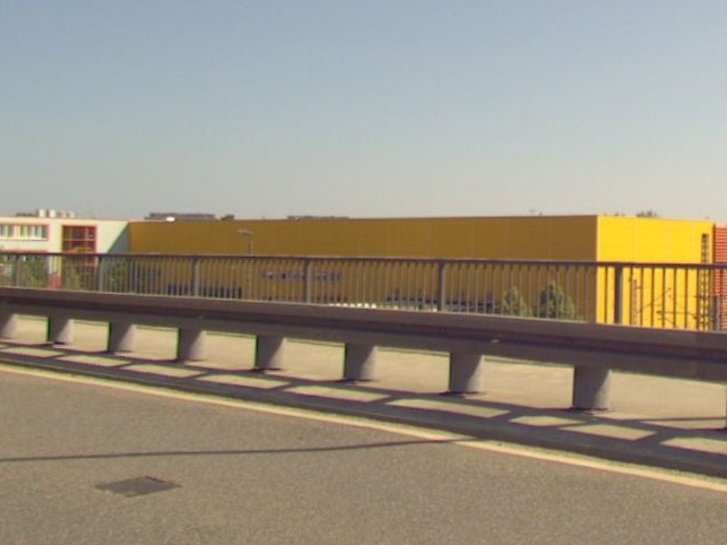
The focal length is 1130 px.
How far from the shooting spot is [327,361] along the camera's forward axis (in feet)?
39.3

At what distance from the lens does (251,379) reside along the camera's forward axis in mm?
10694

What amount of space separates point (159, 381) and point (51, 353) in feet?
9.14

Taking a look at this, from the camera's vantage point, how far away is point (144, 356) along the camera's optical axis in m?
12.8

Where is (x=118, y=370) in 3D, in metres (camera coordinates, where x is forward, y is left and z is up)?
(11.82, 2.30, -0.91)

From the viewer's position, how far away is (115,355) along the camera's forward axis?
13.0m

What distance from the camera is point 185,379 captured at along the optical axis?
35.7ft

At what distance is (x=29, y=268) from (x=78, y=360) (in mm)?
7839

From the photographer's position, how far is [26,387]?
37.2 ft

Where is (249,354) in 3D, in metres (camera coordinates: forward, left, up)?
(12.93, 1.17, -0.85)

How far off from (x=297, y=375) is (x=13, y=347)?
4.88m

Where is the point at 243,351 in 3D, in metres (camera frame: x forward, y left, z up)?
(13.13, 1.25, -0.84)

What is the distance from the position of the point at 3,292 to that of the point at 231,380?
465cm

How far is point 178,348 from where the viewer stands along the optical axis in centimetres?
1377

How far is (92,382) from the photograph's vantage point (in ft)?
37.1

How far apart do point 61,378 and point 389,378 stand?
3.52m

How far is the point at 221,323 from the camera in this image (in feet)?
36.2
